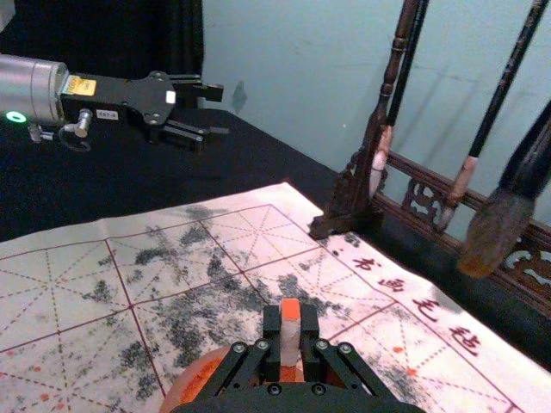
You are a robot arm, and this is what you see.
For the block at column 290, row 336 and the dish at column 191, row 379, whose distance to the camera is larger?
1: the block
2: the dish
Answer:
2
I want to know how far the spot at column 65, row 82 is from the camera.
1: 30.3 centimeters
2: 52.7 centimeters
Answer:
1
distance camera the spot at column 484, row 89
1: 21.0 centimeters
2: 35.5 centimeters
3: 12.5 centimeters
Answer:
2
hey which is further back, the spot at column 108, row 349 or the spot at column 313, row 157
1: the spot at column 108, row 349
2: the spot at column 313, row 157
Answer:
2
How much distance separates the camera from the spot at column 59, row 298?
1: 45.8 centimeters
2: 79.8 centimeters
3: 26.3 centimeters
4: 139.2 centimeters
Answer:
3
